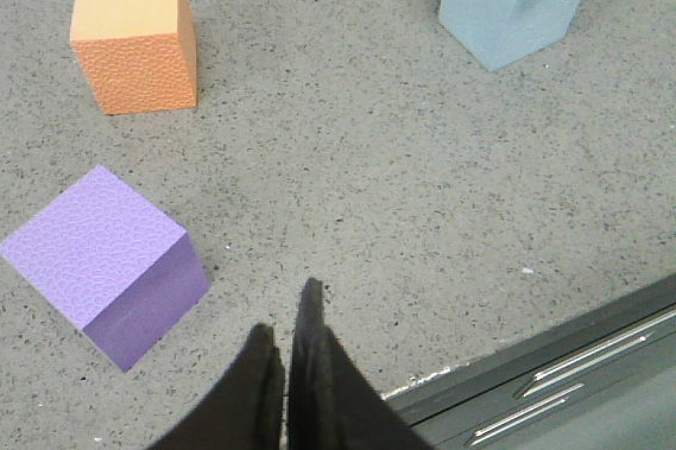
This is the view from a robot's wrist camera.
camera-nearest of the blue block at 503,17 and the purple block at 118,266: The purple block.
true width of the purple block at 118,266: 0.081 metres.
line length the purple block at 118,266 to the blue block at 503,17: 0.260 metres.
